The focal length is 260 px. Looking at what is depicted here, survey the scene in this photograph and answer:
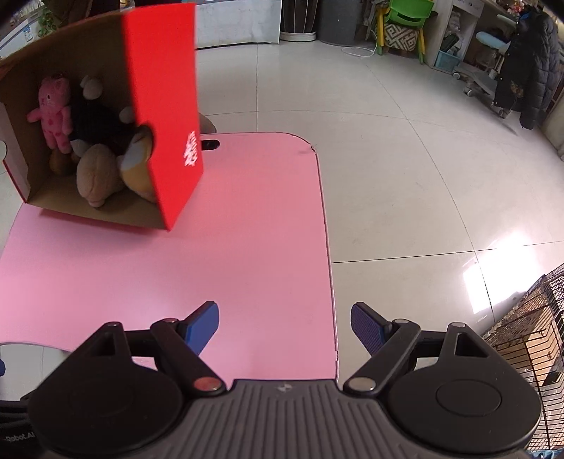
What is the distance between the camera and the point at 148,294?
0.27m

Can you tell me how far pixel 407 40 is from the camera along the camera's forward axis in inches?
49.52

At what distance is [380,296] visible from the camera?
1.833ft

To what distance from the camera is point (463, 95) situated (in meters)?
1.18

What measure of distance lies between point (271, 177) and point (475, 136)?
1176 mm

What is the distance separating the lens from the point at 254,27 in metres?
1.18

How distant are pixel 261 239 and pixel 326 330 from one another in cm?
12.6

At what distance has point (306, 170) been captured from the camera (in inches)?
14.28

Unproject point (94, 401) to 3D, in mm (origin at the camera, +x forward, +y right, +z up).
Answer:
(40, -44, -36)

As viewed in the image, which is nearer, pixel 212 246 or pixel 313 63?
pixel 212 246

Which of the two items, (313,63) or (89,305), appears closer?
(89,305)

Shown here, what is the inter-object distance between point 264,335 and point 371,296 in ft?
1.23

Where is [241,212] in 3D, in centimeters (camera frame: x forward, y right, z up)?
(32.2, -5.4, 4.0)

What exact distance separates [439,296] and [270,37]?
1651 millimetres

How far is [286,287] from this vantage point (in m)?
0.28

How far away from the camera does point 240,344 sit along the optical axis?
0.805 ft

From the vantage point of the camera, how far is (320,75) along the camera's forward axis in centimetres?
107.2

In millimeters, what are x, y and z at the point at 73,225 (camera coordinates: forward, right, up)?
(308, -327, 28)

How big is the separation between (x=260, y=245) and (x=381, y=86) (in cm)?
119.9

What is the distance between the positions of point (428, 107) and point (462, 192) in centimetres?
56.3

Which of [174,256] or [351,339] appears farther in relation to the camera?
[351,339]

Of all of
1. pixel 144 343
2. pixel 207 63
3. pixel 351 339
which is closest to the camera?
pixel 144 343

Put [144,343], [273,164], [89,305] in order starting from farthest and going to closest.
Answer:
[273,164] > [89,305] > [144,343]
